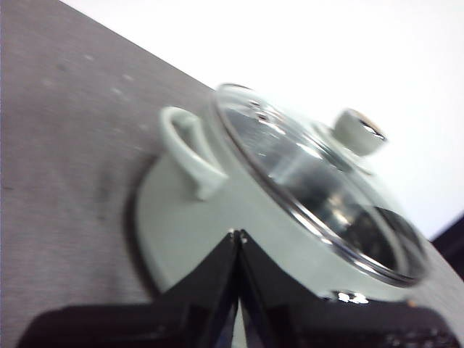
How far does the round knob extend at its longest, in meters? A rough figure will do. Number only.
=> 0.04
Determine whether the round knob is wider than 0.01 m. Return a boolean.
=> True
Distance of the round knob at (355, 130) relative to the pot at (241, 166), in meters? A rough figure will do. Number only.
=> 0.11
